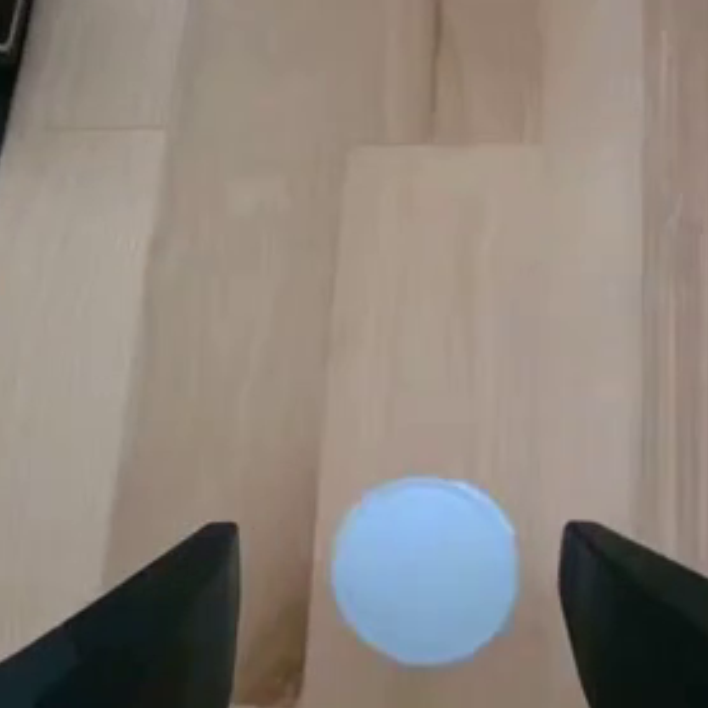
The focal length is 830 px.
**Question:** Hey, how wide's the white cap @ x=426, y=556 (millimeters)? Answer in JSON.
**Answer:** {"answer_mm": 26}

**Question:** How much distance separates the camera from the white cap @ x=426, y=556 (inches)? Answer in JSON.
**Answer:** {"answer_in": 4.6}

